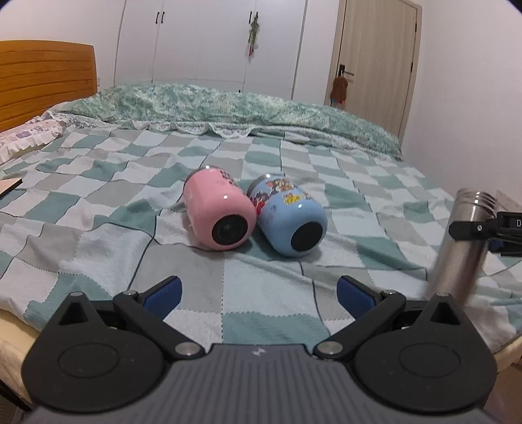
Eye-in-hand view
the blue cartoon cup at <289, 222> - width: 3 inches
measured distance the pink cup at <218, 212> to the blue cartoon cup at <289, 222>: 3 inches
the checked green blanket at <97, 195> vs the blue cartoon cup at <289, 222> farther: The checked green blanket
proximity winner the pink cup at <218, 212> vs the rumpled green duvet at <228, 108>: The pink cup
